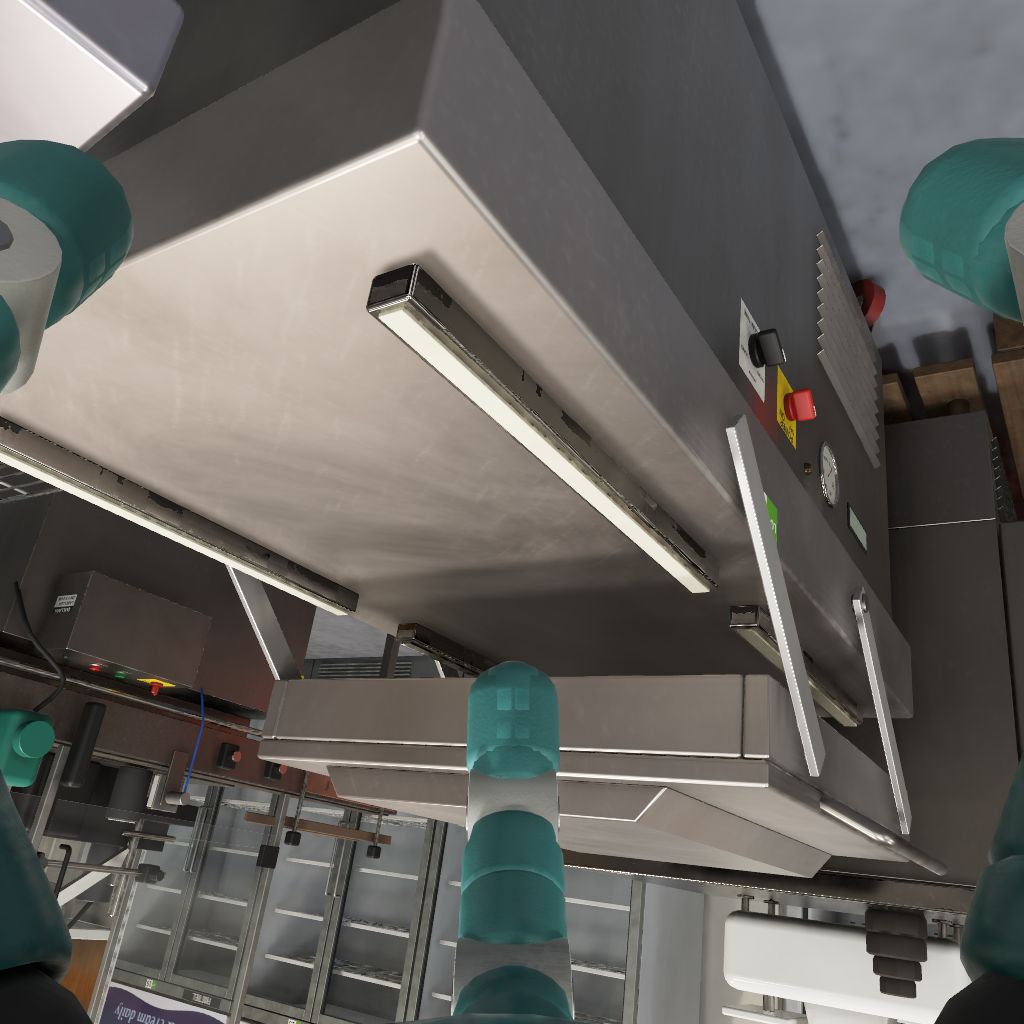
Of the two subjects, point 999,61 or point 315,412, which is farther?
point 999,61

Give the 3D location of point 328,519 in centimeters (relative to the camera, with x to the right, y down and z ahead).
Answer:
(-19.0, 0.8, 90.9)

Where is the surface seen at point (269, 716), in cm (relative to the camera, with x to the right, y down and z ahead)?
(-30.4, 25.7, 110.3)

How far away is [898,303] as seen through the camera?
1.659m

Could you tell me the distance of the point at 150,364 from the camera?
0.660 metres

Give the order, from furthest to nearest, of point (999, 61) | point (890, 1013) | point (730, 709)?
point (890, 1013) > point (999, 61) > point (730, 709)

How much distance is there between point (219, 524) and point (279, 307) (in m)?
0.457

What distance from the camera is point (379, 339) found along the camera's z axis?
588mm

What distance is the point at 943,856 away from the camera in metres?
1.362

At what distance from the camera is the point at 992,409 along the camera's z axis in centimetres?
193.9

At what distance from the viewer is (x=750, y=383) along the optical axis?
0.898 metres

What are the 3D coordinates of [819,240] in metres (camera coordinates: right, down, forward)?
(0.438, -0.387, 1.251)

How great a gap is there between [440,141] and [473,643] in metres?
0.944

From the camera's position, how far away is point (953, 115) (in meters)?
1.271

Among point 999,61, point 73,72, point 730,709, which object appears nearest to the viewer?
point 73,72

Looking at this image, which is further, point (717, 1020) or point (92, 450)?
point (717, 1020)

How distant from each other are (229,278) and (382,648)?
436.3cm

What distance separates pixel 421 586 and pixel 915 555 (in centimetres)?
96.6

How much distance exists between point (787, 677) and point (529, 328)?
16.89 inches

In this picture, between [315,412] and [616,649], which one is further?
[616,649]

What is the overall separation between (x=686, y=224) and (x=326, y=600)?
24.29 inches

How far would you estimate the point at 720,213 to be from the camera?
2.874 ft

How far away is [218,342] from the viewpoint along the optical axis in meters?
0.619
